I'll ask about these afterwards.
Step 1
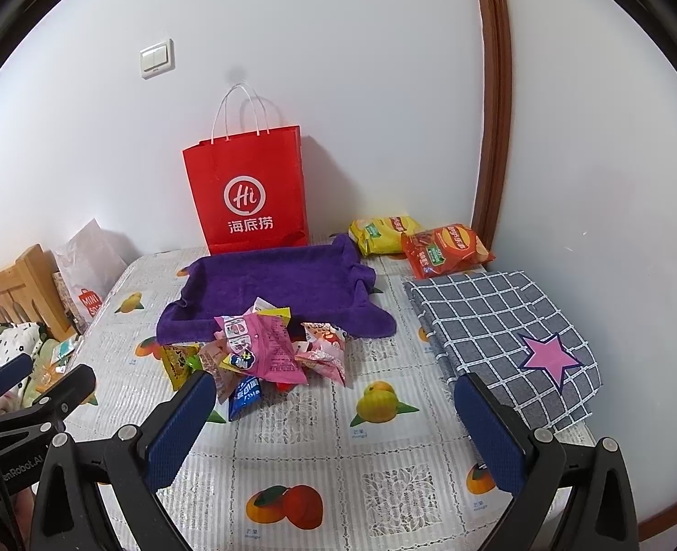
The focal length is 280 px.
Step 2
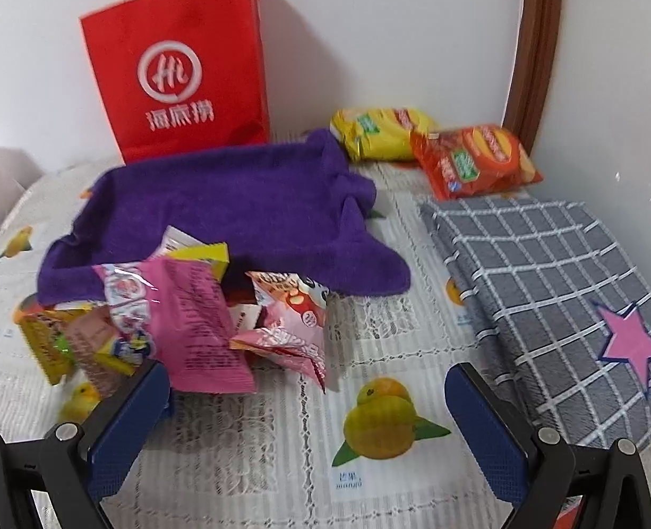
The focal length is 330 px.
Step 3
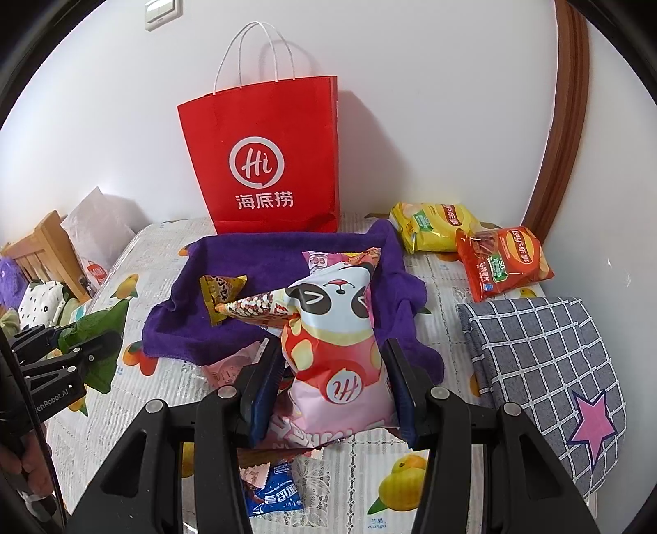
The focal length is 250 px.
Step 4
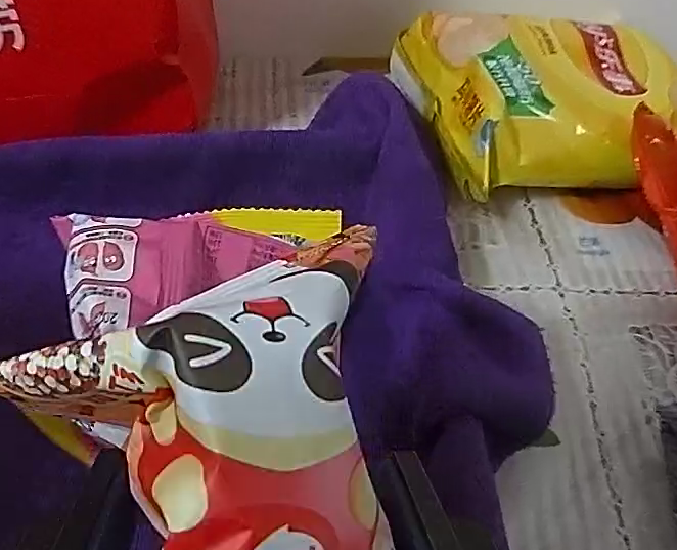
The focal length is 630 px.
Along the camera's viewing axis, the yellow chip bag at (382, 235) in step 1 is 60 cm out.
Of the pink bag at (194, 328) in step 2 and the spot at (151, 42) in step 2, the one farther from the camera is the spot at (151, 42) in step 2.
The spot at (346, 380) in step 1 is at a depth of 36 cm.
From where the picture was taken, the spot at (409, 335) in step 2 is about 26 cm away.
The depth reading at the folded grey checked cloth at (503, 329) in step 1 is 39 cm.
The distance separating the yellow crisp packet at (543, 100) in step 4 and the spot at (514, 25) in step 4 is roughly 5 cm.
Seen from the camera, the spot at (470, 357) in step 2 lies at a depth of 25 cm.
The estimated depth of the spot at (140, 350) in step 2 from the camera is 17 cm.
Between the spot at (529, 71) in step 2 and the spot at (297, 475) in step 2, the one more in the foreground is the spot at (297, 475) in step 2.
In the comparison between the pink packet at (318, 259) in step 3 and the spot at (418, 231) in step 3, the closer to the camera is the pink packet at (318, 259) in step 3.
